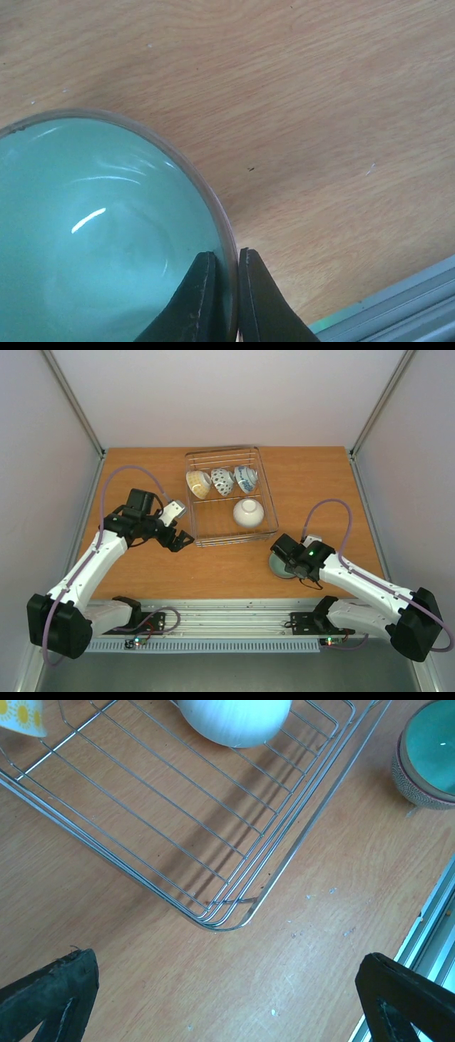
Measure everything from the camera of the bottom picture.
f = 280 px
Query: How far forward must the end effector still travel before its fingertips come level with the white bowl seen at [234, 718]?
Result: Roughly 8.5 in.
